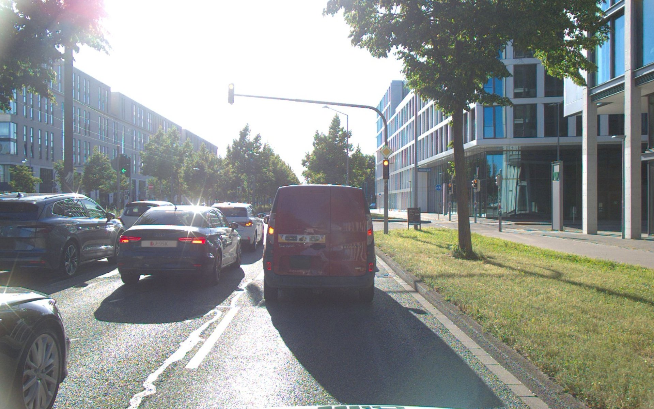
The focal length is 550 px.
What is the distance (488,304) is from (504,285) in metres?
1.97

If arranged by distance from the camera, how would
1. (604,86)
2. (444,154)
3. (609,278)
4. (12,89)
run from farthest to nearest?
(444,154), (604,86), (12,89), (609,278)

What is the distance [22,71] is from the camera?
13.5m

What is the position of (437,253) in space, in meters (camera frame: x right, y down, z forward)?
(2.99, 1.41, 15.55)

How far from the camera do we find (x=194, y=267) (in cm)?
942

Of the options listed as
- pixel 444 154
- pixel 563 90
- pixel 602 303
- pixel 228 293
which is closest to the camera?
pixel 602 303

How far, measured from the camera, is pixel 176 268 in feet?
30.7

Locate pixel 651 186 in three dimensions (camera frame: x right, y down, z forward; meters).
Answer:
(17.40, -0.75, 30.04)

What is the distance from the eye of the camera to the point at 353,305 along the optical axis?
333 inches

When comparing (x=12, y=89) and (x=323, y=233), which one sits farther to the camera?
(x=12, y=89)

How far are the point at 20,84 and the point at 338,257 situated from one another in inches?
475

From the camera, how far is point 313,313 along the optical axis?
25.1ft

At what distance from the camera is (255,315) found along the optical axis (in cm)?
751

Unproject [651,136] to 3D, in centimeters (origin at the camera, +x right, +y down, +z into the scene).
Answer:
(1736, -334, 2995)

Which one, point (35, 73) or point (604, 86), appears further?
point (604, 86)

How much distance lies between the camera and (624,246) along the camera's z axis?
68.9ft

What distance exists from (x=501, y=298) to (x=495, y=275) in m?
2.62

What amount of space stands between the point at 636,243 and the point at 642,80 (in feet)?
25.1

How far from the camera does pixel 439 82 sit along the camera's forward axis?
45.7 ft

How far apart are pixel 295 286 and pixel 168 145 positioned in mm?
65525

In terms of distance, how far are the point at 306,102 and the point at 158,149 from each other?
50135 millimetres

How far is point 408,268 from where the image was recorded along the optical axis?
39.3 feet

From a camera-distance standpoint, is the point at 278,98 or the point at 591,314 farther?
the point at 278,98
